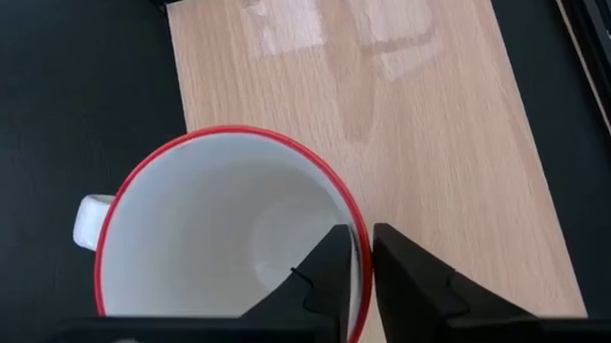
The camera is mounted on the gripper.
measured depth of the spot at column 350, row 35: 22.7 cm
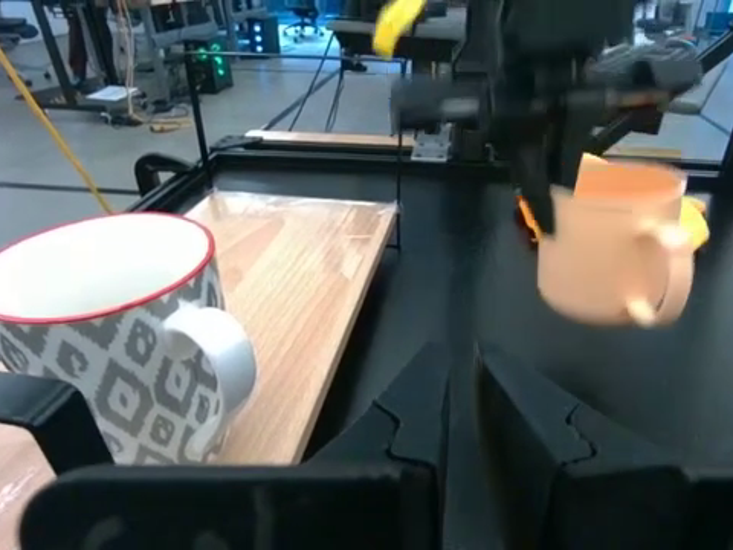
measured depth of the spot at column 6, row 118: 371.4 cm
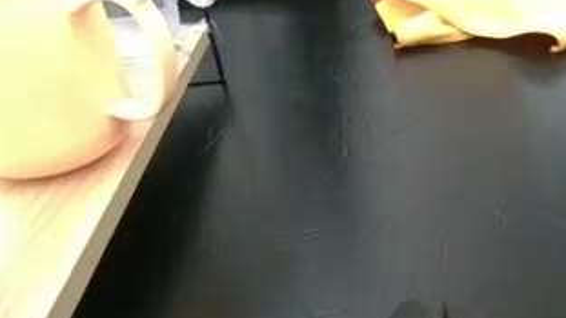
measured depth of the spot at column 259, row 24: 56.2 cm
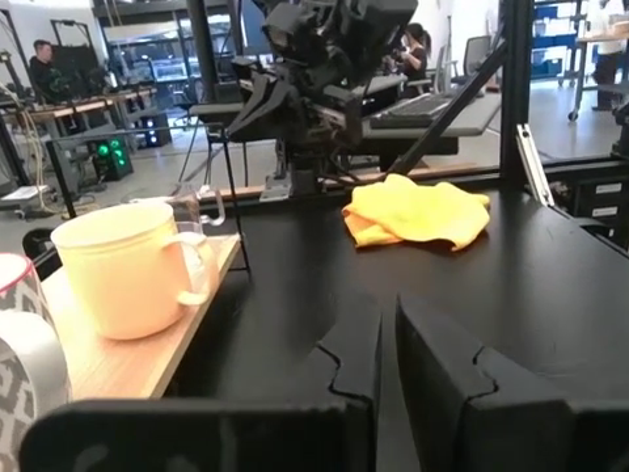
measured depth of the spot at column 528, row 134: 65.4 cm
